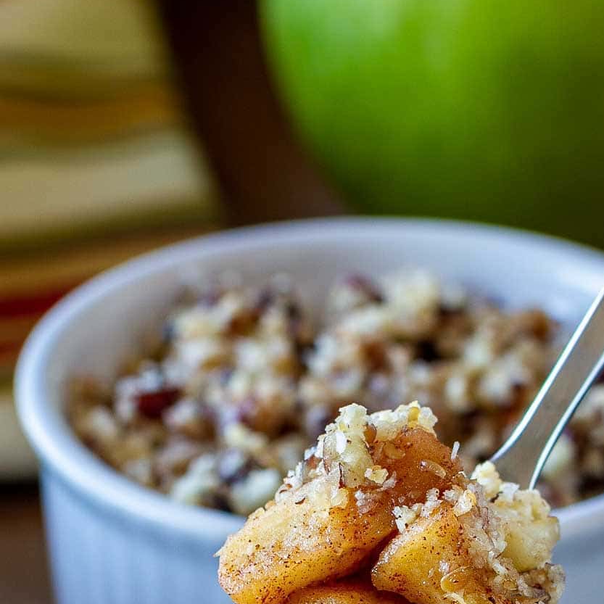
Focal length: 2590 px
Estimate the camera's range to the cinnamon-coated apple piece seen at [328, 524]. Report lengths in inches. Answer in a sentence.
The cinnamon-coated apple piece seen at [328, 524] sits 12.0 in from the camera.
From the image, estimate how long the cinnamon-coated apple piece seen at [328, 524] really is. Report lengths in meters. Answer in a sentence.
The true length of the cinnamon-coated apple piece seen at [328, 524], not its pixel size, is 0.031 m.
